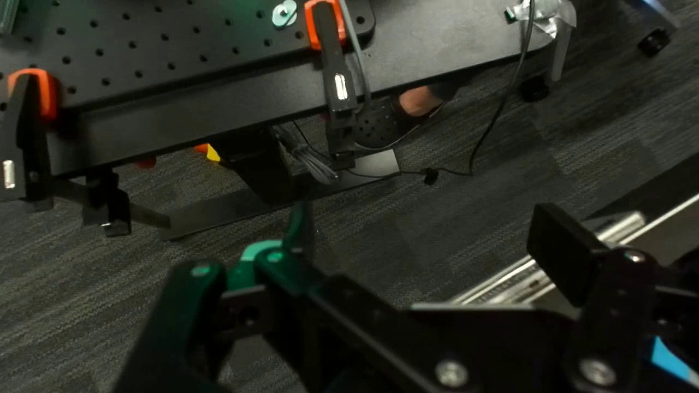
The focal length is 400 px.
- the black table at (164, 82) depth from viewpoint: 324 mm
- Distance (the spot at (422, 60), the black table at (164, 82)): 213 mm
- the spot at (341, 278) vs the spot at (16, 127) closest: The spot at (341, 278)
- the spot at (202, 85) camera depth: 337 mm
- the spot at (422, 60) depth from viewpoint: 340 mm
